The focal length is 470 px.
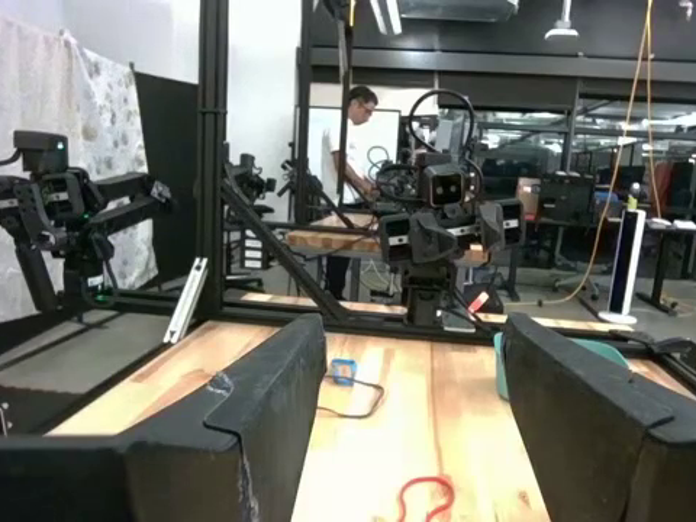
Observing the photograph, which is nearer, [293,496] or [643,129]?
[293,496]

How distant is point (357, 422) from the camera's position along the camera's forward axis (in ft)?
1.653

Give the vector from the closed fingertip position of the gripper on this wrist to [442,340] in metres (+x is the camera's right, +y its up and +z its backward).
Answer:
(0.136, -0.109, -0.645)

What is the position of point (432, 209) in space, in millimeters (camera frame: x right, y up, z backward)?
(110, 66, -604)

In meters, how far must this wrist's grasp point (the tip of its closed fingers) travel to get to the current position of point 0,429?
0.450

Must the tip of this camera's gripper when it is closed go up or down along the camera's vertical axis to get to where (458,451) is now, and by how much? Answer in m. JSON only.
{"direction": "down", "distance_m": 0.168}

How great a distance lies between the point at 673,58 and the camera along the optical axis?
10.410 ft

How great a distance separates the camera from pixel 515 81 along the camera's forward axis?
3312 mm

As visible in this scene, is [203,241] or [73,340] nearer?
[203,241]

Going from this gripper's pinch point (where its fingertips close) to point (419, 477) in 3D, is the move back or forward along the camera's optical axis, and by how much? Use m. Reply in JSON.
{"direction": "forward", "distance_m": 0.307}

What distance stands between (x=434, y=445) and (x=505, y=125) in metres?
3.444

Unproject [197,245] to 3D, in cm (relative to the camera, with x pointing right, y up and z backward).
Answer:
(-24.8, 2.5, -80.0)

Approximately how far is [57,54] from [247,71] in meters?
0.973

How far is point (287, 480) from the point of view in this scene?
0.080 m

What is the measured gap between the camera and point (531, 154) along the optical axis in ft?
11.545

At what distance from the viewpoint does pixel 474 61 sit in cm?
325.1

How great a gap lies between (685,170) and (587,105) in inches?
37.39

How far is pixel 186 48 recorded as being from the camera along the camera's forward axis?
3.154m

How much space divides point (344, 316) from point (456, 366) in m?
0.223

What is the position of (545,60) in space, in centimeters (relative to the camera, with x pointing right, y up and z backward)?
(139.7, 141.5, -322.3)

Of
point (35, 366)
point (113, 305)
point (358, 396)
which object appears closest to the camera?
point (358, 396)

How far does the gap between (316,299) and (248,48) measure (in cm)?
249.3

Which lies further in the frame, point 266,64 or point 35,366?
point 266,64

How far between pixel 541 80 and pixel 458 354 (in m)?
3.215

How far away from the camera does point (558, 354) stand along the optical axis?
0.082 m

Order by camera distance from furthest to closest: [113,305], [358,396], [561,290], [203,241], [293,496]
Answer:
[561,290] → [113,305] → [203,241] → [358,396] → [293,496]

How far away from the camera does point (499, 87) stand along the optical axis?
3329 mm
